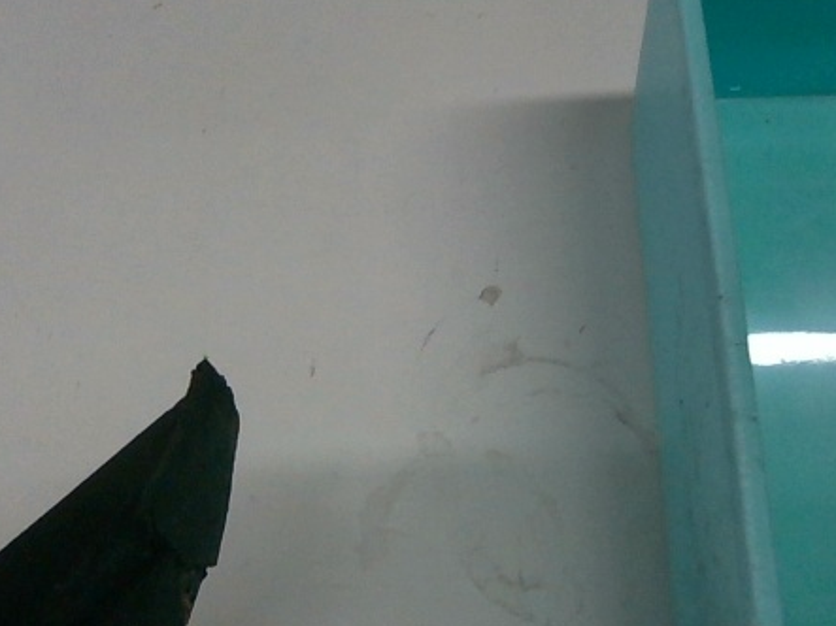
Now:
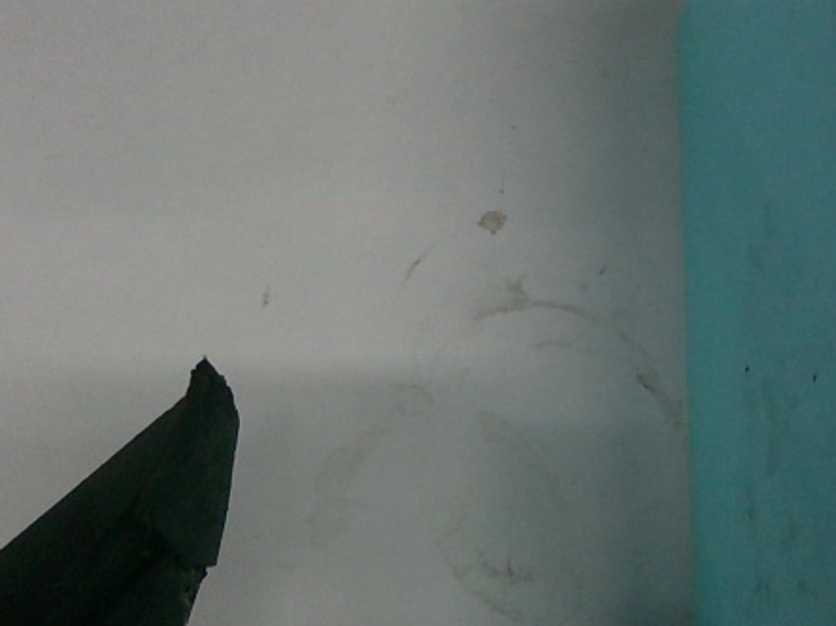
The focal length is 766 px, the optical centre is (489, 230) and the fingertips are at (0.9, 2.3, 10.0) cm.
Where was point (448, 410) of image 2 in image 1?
[463, 451]
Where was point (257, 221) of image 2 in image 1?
[301, 307]
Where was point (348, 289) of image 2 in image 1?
[377, 358]
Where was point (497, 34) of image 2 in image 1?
[486, 141]
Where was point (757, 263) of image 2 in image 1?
[678, 318]
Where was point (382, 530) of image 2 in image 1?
[416, 553]
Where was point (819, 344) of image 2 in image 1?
[705, 382]
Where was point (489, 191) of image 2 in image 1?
[486, 270]
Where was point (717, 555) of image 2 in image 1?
[681, 552]
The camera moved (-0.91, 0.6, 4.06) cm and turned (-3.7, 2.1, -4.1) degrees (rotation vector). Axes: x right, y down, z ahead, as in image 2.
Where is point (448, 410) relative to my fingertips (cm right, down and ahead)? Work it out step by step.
Match in image 1: (463, 451)
Lens distortion: small
Corrected for the turn = (463, 451) rotated by (3.7, -2.1, 4.1) degrees = (422, 395)
Disparity in x = 422 − 448 = -26 px
Pixels from centre = 422 − 489 = -67 px
Depth = (focal length × move right − pixels from centre × move ahead) / disparity = (766 × (-0.91) − (-67) × 4.06) / (-26) = (-697.06 − (-272.02)) / (-26) = -425.04 / (-26) = 16.3 cm
Right of the camera = (x − centre x) × depth / focal length = (448 − 489) × 16.3 / 766 = -0.9 cm
Down from the camera = (y − centre y) × depth / focal length = (410 − 230) × 16.3 / 766 = 3.8 cm
Offset = (right, down, depth) − fingertips = (-0.9, 3.8, 16.3) − (0.9, 2.3, 10.0) = (-1.8, 1.5, 6.3) cm
Between the fingers? no
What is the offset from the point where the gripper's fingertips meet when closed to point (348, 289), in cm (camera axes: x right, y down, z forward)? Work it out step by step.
Match in image 1: (377, 358)
Lens distortion: small, but the parallax is too slight for a reliable depth
Depth ≈ 16.6 cm
Right of the camera = (x − centre x) × depth / focal length = (348 − 489) × 16.6 / 766 = -3.1 cm
Down from the camera = (y − centre y) × depth / focal length = (289 − 230) × 16.6 / 766 = 1.3 cm
Offset = (right, down, depth) − fingertips = (-3.1, 1.3, 16.6) − (0.9, 2.3, 10.0) = (-4.0, -1.0, 6.6) cm
Between the fingers? no
